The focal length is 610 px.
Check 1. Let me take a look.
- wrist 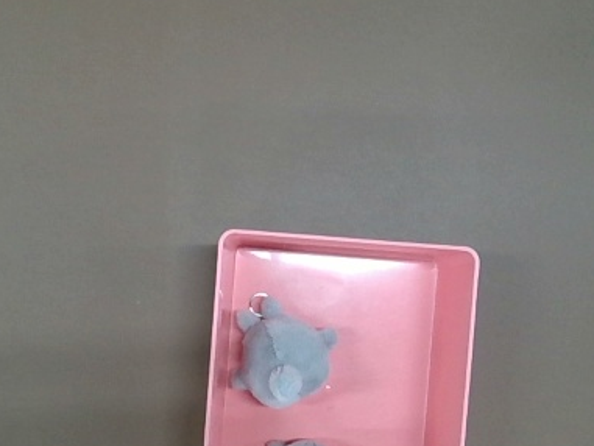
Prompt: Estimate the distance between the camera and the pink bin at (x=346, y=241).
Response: 22.3 inches

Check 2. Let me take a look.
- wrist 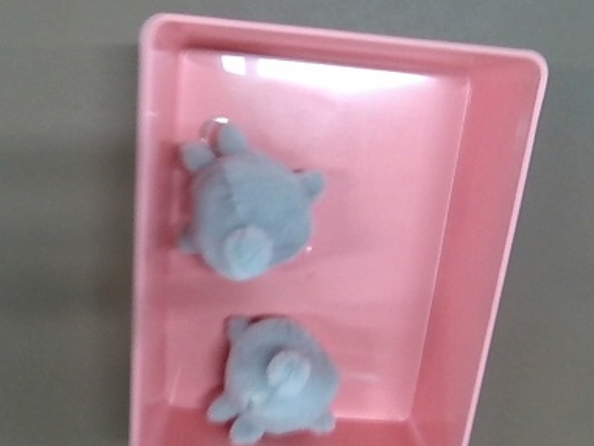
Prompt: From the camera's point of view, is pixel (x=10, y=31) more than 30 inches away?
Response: Nope

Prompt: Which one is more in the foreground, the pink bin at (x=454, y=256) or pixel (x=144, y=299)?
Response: Pixel (x=144, y=299)

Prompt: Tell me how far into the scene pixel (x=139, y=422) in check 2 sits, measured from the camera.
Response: 16.7 inches

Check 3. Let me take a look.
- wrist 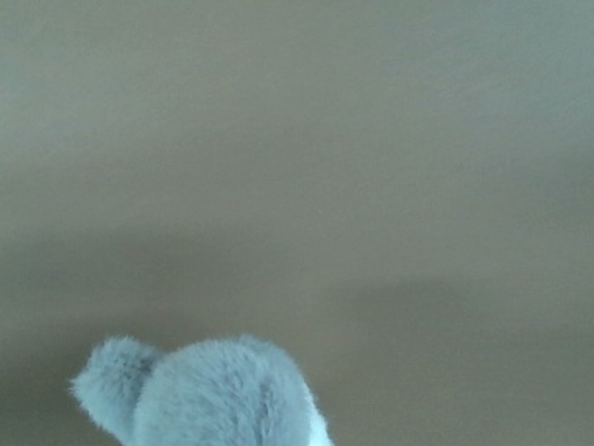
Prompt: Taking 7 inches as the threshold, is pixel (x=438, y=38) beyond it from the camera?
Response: Yep

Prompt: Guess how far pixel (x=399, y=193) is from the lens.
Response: 11.1 inches

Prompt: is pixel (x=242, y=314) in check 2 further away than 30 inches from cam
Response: Nope

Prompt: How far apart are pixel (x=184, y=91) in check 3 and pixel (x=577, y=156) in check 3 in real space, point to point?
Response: 7.0 inches

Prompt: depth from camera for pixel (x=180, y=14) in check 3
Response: 10.9 inches

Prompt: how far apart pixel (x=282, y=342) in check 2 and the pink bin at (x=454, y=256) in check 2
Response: 5.9 inches

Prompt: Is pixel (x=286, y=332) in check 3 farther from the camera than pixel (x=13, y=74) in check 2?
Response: Nope

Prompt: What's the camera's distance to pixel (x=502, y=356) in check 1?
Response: 25.7 inches

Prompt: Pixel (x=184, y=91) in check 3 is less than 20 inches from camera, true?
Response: Yep

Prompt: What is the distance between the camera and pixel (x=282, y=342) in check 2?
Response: 17.9 inches

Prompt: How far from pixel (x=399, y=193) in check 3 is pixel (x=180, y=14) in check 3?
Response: 5.0 inches

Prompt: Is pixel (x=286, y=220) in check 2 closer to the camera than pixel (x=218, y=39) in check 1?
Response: Yep

